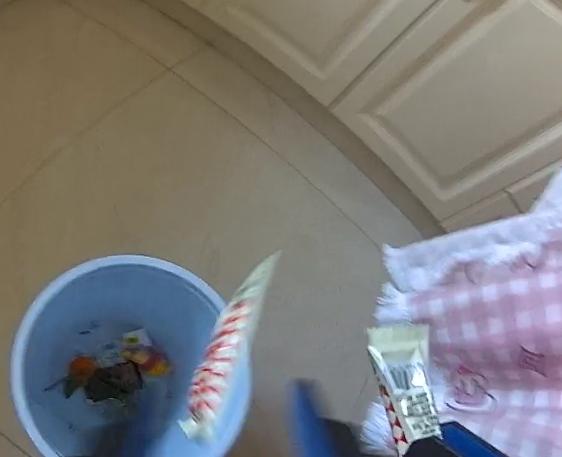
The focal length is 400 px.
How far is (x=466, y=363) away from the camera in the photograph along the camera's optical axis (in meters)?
0.28

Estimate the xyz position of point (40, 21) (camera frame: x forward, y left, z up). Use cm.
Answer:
(75.2, 55.7, 54.7)

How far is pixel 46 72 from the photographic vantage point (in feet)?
2.31

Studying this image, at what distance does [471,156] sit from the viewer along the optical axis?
0.82 m

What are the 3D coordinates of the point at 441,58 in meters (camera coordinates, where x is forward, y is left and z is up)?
(0.709, -0.333, 0.353)

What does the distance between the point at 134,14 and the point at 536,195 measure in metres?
1.08

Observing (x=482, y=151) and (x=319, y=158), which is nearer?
(x=482, y=151)

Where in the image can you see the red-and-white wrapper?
(227,352)

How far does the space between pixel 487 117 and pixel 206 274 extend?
2.183ft

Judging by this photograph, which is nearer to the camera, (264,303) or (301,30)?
(264,303)

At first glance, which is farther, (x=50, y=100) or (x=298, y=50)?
(x=298, y=50)

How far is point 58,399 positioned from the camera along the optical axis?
1.535 ft

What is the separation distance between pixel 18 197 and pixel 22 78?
0.30 metres

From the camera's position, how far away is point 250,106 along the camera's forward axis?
0.94 metres

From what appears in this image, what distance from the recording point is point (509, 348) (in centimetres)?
24.7

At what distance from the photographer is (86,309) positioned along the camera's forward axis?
442 mm

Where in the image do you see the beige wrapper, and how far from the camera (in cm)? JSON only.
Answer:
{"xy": [403, 384], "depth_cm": 13.4}

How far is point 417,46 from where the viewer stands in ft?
2.35

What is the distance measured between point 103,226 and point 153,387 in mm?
291

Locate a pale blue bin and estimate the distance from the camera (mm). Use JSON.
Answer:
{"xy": [28, 327], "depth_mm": 304}
